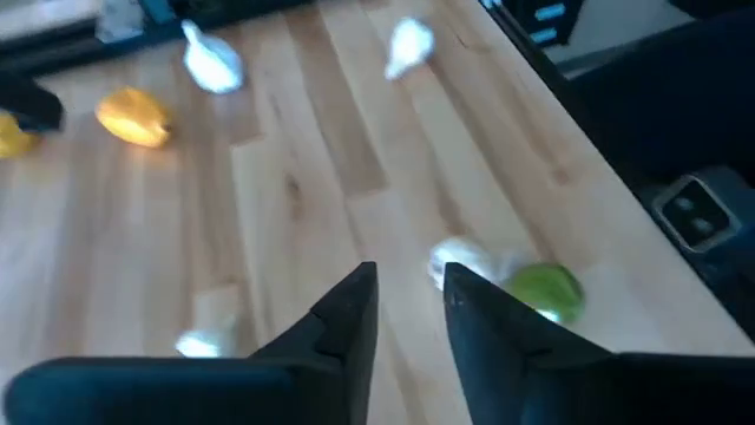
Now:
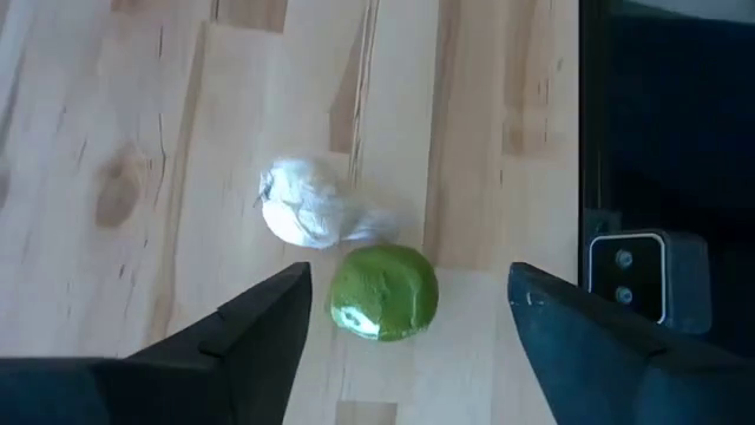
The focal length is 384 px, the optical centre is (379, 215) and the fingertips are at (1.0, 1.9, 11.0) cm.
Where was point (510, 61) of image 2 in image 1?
[528, 137]
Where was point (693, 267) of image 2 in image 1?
[733, 184]
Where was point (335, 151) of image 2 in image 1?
[457, 234]
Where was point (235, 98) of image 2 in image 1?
[382, 232]
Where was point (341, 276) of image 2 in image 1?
[515, 293]
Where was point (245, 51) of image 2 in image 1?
[374, 205]
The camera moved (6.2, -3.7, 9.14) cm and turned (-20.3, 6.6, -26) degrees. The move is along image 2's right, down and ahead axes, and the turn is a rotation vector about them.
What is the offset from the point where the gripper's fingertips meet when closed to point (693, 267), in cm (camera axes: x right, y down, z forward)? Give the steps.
Match in image 1: (733, 184)
Lens distortion: small
With the camera's turn undone = (733, 184) rotated by (20.3, -6.6, 26) degrees = (674, 197)
Disparity in y = 197 - 267 = -70 px
Pixels from centre = 197 - 215 = -18 px
Depth = (focal length * move down - pixels from centre * move ahead) / disparity = (384 * (-3.7) - (-18) * 9.14) / (-70) = (-1420.8 - (-164.52)) / (-70) = -1256.28 / (-70) = 17.9 cm
Right of the camera ≈ 14.8 cm
Down from the camera ≈ 2.5 cm
From the fingertips = (right, down, depth) - fingertips = (14.8, 2.5, 17.9) - (1.0, 1.9, 11.0) = (13.8, 0.6, 6.9) cm
Would the fingertips close on that exact spot? no
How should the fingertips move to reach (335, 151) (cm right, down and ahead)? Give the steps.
Match in image 1: (457, 234)
Lens distortion: small
With the camera's turn undone = (457, 234) rotated by (20.3, -6.6, 26) degrees = (429, 123)
Disparity in x = 429 - 335 = 94 px
Pixels from centre = 429 - 379 = 50 px
Depth = (focal length * move right - pixels from centre * move ahead) / disparity = (384 * 6.2 - 50 * 9.14) / 94 = (2380.8 - 457) / 94 = 1923.8 / 94 = 20.5 cm
Right of the camera = (x - centre x) * depth / focal length = (335 - 379) * 20.5 / 384 = -2.3 cm
Down from the camera = (y - centre y) * depth / focal length = (151 - 215) * 20.5 / 384 = -3.4 cm
From the fingertips = (right, down, depth) - fingertips = (-2.3, -3.4, 20.5) - (1.0, 1.9, 11.0) = (-3.3, -5.3, 9.5) cm
Would the fingertips close on that exact spot? no
